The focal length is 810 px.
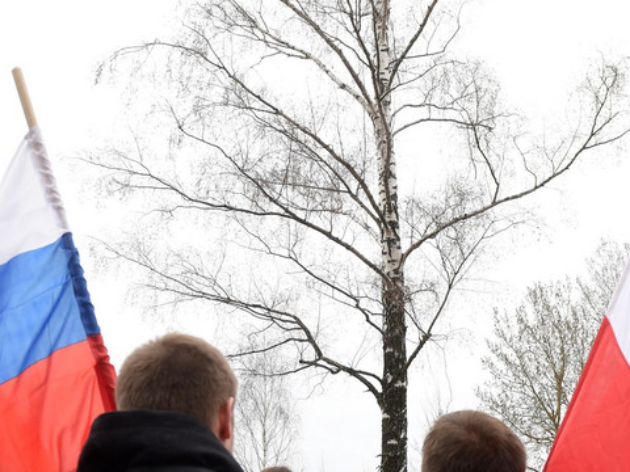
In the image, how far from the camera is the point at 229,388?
2079 millimetres

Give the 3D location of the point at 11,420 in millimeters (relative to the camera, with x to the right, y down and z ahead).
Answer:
(-1084, 662, 3002)

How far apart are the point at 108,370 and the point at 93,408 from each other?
0.48ft

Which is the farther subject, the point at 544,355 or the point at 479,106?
the point at 544,355

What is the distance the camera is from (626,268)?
3.07 metres

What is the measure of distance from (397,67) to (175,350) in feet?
23.0

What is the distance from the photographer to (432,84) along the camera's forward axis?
902 centimetres

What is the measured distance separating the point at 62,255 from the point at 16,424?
0.67 meters

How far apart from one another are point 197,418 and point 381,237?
656 centimetres

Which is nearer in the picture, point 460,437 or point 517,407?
point 460,437

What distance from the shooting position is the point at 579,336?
21.4 meters

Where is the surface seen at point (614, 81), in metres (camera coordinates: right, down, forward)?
(3.26, -1.68, 8.53)

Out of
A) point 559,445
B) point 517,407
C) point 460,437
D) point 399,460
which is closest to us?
point 460,437

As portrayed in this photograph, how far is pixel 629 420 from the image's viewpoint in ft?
9.35

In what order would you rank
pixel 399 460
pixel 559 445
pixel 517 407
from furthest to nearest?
pixel 517 407 → pixel 399 460 → pixel 559 445

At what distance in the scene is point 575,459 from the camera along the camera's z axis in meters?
2.81

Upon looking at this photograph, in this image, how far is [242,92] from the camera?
28.2ft

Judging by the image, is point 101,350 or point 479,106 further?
point 479,106

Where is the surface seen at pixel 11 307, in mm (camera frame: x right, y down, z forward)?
(-1166, 276, 3229)

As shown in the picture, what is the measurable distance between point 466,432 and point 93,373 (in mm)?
1557

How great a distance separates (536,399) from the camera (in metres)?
21.0

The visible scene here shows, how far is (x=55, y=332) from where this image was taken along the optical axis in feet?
10.4

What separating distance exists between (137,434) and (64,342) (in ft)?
4.79
